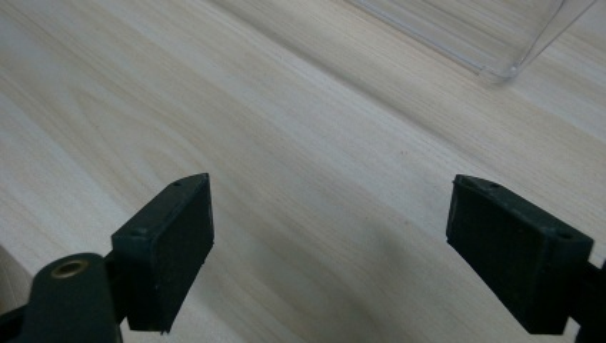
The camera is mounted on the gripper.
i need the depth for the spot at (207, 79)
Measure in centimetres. 15 cm
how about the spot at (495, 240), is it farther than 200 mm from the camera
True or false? False
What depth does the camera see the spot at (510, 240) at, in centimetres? 7 cm
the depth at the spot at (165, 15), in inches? 6 in
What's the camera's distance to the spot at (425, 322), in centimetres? 11 cm
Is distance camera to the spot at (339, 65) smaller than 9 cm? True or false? False
